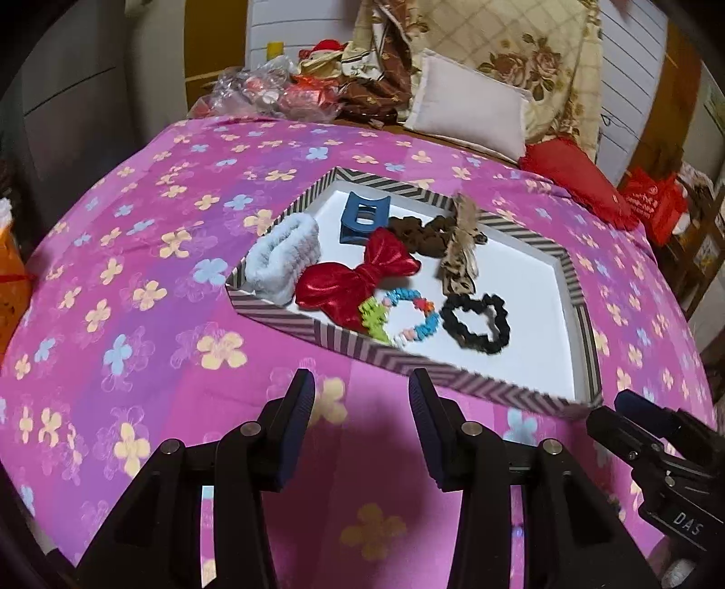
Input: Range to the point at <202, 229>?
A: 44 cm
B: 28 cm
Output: B
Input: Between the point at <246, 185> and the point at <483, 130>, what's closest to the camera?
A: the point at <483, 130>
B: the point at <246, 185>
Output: B
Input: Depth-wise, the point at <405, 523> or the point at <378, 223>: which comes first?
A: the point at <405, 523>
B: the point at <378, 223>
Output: A
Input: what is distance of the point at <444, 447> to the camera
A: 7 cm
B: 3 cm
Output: A
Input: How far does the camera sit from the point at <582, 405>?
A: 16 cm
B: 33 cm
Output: A
